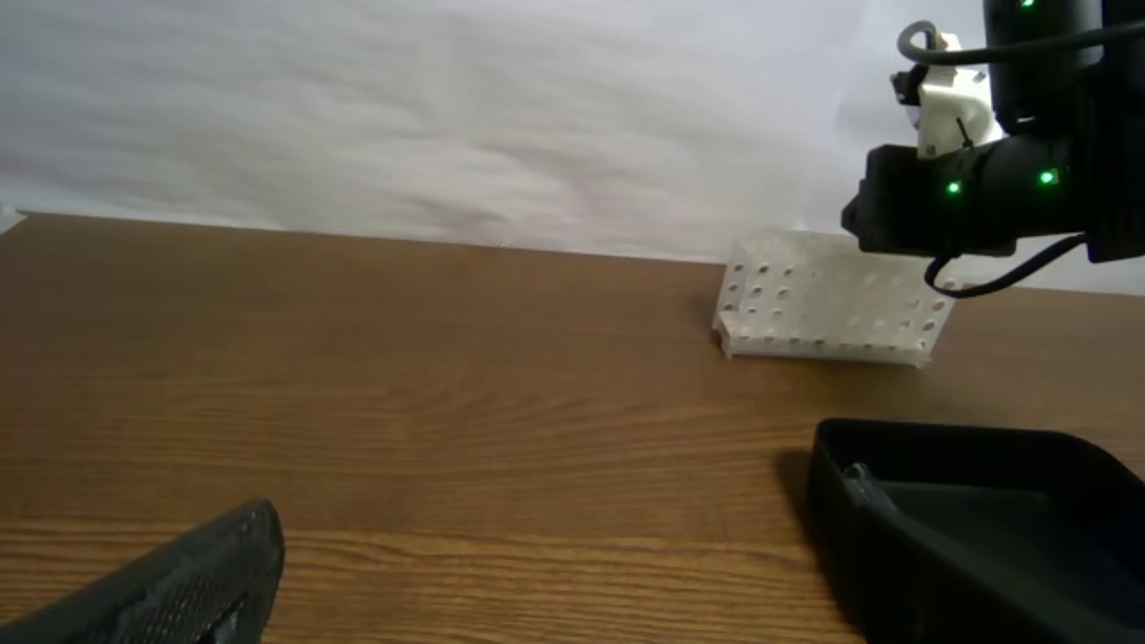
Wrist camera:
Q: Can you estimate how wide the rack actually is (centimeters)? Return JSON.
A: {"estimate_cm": 10}
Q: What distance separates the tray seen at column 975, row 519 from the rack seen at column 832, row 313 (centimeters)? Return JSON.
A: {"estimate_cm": 18}
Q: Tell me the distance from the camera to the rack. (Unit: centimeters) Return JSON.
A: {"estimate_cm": 47}
